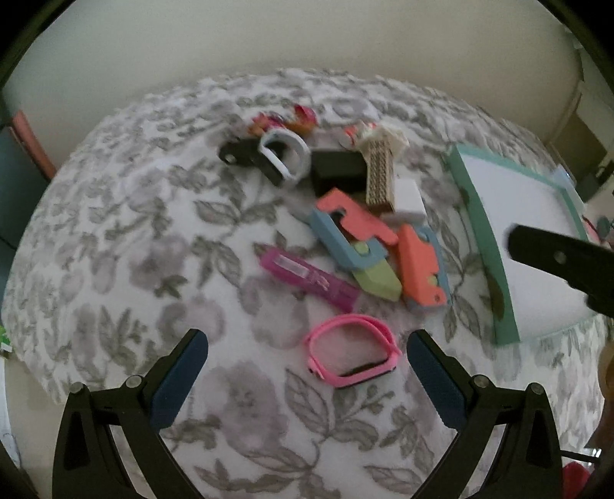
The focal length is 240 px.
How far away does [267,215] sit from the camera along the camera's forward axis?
212mm

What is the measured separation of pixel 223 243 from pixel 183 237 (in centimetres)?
4.5

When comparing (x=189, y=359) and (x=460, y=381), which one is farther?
(x=189, y=359)

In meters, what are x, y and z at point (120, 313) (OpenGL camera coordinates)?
(-0.180, -0.048, -0.174)

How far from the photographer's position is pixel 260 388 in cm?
15.1

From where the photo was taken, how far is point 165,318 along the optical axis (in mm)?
173

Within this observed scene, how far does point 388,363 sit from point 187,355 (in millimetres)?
122

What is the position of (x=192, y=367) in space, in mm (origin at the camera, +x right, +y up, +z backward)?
(-49, -45, -87)

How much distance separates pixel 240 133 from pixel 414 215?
0.764 ft

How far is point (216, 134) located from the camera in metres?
0.260

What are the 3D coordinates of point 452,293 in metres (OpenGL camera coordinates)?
(0.127, -0.025, -0.176)

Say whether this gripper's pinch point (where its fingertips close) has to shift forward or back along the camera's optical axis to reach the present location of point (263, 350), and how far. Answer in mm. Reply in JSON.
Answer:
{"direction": "forward", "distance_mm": 32}

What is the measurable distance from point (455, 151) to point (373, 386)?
0.864 feet

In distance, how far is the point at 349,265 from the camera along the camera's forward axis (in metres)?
0.173

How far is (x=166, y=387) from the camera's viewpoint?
65 mm

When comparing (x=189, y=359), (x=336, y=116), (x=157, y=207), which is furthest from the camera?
(x=336, y=116)

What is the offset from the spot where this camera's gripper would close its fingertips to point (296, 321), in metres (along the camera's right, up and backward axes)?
(-0.007, -0.008, -0.041)

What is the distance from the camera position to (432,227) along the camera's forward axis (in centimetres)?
20.4

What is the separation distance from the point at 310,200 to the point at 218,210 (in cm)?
9.0

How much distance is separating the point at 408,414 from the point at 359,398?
42 millimetres

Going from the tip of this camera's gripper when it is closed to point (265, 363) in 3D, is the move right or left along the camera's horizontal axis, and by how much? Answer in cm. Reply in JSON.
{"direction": "left", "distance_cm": 2.9}

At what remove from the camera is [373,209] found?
180 millimetres

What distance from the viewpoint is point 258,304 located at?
0.583 ft

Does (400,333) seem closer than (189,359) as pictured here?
No

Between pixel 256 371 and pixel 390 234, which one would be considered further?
pixel 390 234

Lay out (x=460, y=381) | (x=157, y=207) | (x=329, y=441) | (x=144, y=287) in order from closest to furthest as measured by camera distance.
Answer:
(x=460, y=381)
(x=329, y=441)
(x=144, y=287)
(x=157, y=207)

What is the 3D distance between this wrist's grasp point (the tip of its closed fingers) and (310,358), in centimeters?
3.4
